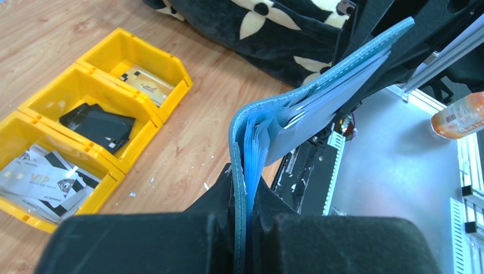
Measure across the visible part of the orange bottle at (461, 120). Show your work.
Real size ~ 10.0 cm
Endpoints: (454, 102), (467, 134)
Size in pixels = sqrt((467 - 454)**2 + (134 - 102)**2) = 35 px
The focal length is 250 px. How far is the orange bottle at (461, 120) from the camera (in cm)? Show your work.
Depth = focal length * real size / size in pixels = 250 * 10.0 / 35 = 71.4 cm
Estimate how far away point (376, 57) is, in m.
0.12
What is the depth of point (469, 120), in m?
0.69
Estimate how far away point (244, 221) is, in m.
0.09
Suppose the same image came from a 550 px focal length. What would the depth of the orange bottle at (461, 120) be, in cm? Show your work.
Depth = focal length * real size / size in pixels = 550 * 10.0 / 35 = 157.1 cm
